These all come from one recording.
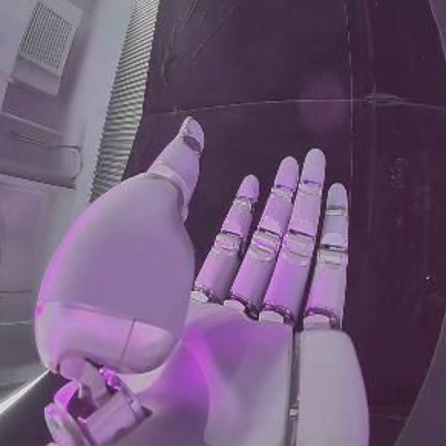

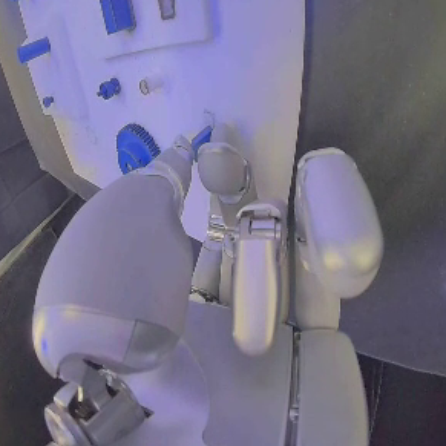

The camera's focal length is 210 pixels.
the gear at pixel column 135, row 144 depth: 172 mm
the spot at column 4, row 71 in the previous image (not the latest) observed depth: 848 mm
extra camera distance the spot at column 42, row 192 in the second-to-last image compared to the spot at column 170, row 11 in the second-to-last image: 419 mm
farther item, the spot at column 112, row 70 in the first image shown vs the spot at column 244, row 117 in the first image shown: the spot at column 112, row 70 in the first image shown
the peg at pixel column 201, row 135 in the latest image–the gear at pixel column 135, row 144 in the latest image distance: 77 mm
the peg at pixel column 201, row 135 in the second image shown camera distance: 133 mm
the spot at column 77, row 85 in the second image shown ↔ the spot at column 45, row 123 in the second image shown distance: 259 mm
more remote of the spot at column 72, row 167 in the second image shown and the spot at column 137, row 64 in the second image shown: the spot at column 72, row 167 in the second image shown
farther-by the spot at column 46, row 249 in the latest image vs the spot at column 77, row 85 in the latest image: 746 mm
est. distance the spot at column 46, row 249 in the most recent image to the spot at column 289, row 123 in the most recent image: 1329 mm
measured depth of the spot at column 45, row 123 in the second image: 312 mm
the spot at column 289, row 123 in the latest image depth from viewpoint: 118 mm
